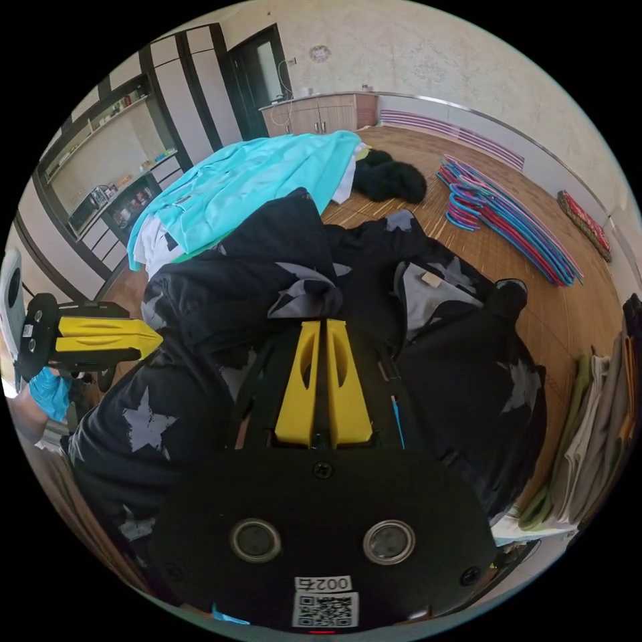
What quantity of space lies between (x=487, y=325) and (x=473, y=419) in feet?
0.368

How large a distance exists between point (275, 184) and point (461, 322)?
37.2 centimetres

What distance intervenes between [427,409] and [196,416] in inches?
9.75

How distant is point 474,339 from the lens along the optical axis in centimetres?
16.9

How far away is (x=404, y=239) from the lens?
0.256 meters

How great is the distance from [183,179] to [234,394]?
729 millimetres

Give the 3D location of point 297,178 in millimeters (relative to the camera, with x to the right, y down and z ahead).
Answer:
(-45, -264, 278)

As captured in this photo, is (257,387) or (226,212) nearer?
(257,387)

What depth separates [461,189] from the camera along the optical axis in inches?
9.05

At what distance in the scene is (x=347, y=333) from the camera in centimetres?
10.5

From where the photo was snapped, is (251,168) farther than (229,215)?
Yes

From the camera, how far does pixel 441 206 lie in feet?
1.089

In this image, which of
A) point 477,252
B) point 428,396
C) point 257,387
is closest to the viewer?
point 257,387

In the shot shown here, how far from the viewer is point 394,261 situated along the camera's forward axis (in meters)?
0.240

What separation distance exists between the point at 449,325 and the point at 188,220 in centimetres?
44.0

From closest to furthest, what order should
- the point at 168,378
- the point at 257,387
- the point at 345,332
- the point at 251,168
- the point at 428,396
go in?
1. the point at 257,387
2. the point at 345,332
3. the point at 428,396
4. the point at 168,378
5. the point at 251,168

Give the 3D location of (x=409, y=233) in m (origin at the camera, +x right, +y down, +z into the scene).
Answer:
(0.140, -0.145, 0.261)

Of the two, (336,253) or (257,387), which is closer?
(257,387)

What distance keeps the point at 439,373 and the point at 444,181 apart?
0.593m

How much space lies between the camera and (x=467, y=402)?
0.140 metres

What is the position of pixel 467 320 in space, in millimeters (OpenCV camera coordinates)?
(169, -3, 180)

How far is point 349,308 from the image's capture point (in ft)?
0.676

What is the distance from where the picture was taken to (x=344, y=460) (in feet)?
0.151
